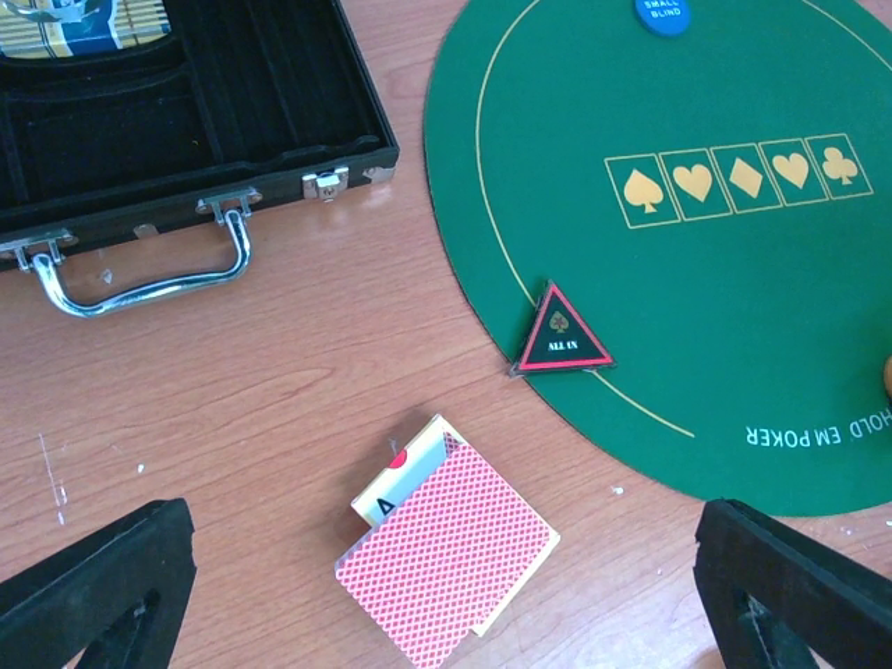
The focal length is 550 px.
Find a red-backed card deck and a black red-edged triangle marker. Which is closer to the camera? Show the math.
Red-backed card deck: at (435, 572), depth ≈ 25.8 cm
Black red-edged triangle marker: at (562, 344), depth ≈ 32.6 cm
Comparison: 25.8 < 32.6
Closer: red-backed card deck
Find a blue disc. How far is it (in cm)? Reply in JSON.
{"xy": [673, 24], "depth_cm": 43.2}
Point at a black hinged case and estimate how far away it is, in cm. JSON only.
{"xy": [245, 112], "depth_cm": 32.0}
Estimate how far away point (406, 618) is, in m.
0.25
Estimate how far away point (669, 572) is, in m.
0.31
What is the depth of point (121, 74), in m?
0.32
